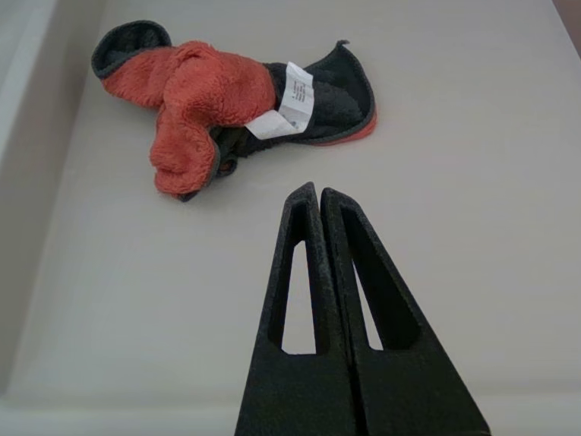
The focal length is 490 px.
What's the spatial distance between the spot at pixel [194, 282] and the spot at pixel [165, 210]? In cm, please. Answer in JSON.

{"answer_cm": 5.3}

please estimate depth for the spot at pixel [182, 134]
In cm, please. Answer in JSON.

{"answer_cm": 27.5}

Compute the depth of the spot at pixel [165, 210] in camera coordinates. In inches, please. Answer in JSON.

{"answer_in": 12.0}

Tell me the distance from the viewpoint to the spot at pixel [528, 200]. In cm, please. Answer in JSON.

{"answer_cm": 30.6}

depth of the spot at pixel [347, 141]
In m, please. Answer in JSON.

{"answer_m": 0.328}

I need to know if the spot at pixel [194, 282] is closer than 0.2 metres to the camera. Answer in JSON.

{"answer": false}

